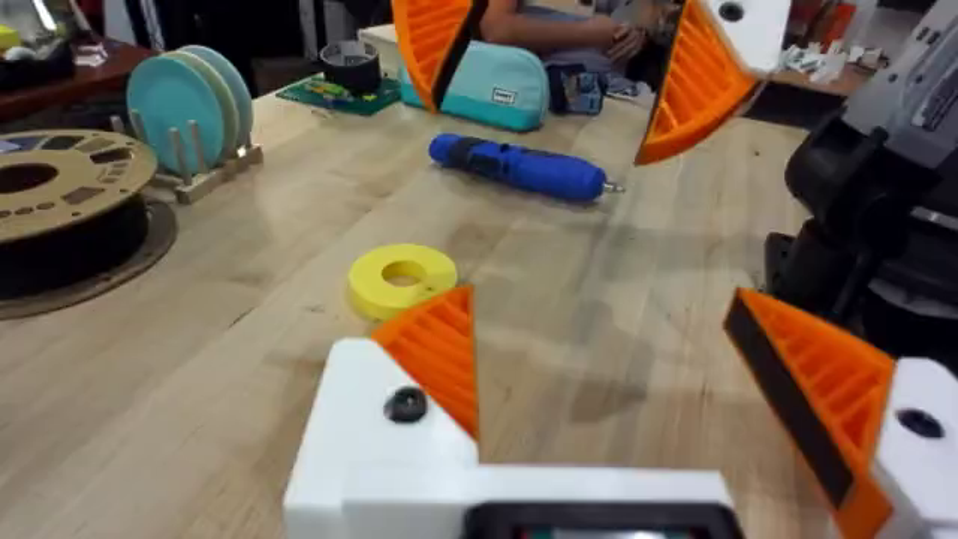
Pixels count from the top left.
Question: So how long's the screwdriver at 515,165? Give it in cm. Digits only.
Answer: 22.7

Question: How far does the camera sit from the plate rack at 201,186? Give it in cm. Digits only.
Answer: 56.1

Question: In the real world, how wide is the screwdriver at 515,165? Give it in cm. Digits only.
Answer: 4.8

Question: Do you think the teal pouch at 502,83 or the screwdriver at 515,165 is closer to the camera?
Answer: screwdriver

